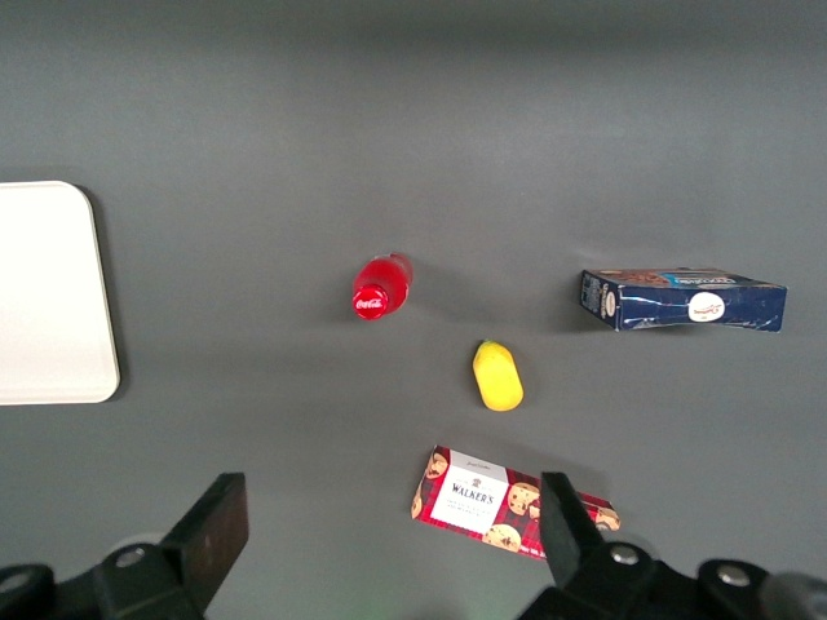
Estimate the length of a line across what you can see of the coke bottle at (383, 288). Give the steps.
Physical size ≈ 4.9 cm
Edge pixels: (363, 268), (401, 305)
Size in the image = √((401 - 363)² + (305 - 268)²) = 53 px
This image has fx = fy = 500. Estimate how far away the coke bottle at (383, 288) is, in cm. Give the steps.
Distance from the camera = focal length × physical size / size in the image = 500 × 4.9 / 53 = 46.2 cm
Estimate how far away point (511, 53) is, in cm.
52.7
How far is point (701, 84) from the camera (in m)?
0.528
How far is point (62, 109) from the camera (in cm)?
55.1
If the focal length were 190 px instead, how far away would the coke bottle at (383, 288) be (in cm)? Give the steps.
Distance from the camera = focal length × physical size / size in the image = 190 × 4.9 / 53 = 17.6 cm
